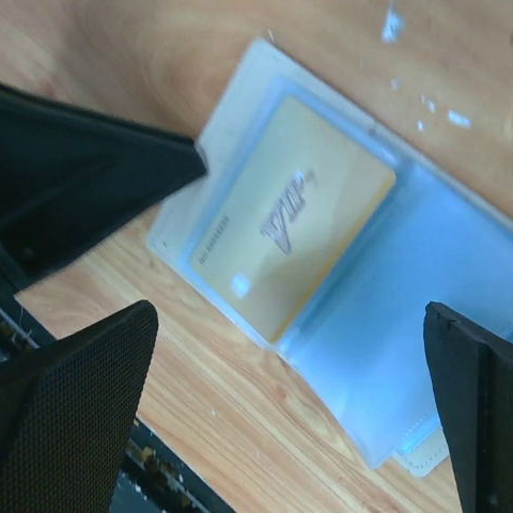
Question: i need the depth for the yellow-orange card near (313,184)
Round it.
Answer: roughly 17cm

